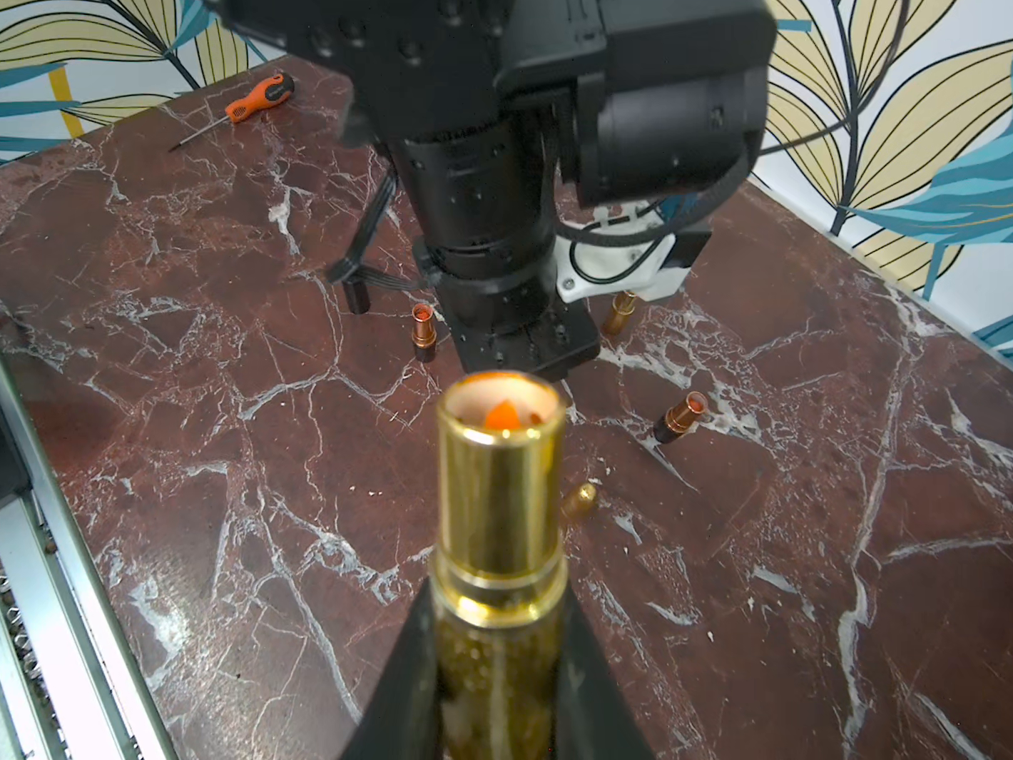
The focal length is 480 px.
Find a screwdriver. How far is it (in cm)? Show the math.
Location: (272, 89)
Edges: (182, 139), (293, 81)
Apparent size = sqrt((293 - 182)^2 + (139 - 81)^2) = 125 px
True size: about 13.9 cm
Distance = focal length * true size / apparent size = 480 * 13.9 / 125 = 53.4 cm
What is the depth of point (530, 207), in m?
0.189
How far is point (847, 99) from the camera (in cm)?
49.9
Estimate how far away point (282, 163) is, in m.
0.534
